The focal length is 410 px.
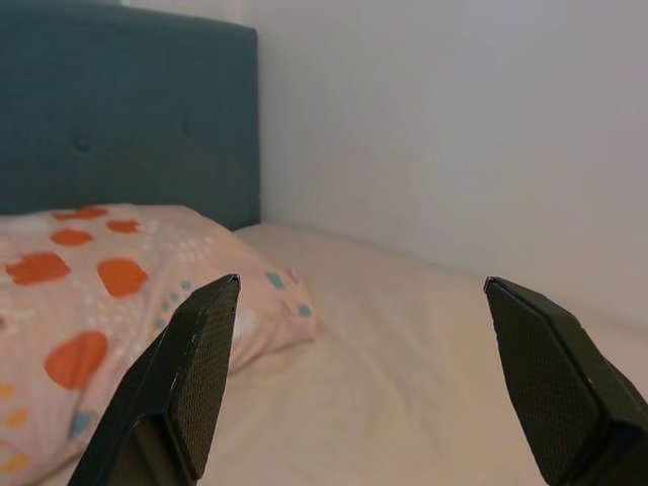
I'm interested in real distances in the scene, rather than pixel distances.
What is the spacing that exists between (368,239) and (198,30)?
562 mm

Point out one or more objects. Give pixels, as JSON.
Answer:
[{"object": "pale wall", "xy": [455, 131]}, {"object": "teal padded headboard", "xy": [120, 112]}]

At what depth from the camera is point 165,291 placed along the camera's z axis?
0.499m

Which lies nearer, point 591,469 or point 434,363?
point 591,469

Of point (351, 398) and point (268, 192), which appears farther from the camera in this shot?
point (268, 192)

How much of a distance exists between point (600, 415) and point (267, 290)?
56.5 centimetres

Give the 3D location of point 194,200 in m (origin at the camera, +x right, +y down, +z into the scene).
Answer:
(-0.276, -0.079, 0.883)

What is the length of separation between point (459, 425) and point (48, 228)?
58.2cm

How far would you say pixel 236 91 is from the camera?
3.018 feet

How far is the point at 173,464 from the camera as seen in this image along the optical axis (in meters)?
0.073

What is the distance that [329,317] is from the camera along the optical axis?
711mm

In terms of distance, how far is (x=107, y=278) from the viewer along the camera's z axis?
0.477m

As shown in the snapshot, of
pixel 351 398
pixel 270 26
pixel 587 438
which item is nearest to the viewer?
pixel 587 438

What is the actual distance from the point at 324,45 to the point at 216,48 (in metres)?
0.229

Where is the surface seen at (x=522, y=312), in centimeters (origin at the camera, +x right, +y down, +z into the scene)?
(4.4, 1.7, 9.1)

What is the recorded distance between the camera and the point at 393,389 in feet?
1.852

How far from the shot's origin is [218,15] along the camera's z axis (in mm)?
949

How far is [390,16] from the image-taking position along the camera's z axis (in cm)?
80.5
